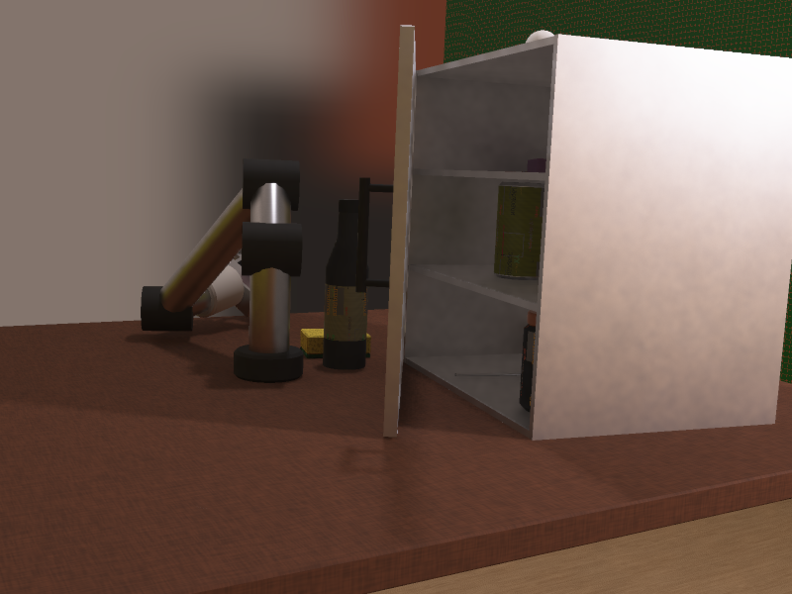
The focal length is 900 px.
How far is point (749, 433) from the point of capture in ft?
3.291

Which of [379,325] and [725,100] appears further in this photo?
[379,325]

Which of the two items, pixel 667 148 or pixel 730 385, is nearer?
pixel 667 148

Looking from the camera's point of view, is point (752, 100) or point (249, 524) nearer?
point (249, 524)

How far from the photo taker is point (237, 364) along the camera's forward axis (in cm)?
115.3

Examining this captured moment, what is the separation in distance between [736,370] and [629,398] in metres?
0.141

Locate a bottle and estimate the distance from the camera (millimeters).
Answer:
(344, 297), 1221 millimeters

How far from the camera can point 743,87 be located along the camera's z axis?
0.966 meters

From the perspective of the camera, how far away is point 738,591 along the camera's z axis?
2.672m

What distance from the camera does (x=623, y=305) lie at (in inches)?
37.55

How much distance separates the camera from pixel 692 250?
3.195ft

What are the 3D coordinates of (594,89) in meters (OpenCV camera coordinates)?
(0.199, -0.208, 0.906)

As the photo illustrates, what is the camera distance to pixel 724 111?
3.156 ft

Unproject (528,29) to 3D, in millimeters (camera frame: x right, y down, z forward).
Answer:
(857, -1736, 5848)

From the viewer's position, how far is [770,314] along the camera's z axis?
102.2 centimetres

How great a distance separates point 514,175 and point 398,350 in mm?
233

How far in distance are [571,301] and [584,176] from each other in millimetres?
128

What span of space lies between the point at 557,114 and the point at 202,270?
0.617 metres
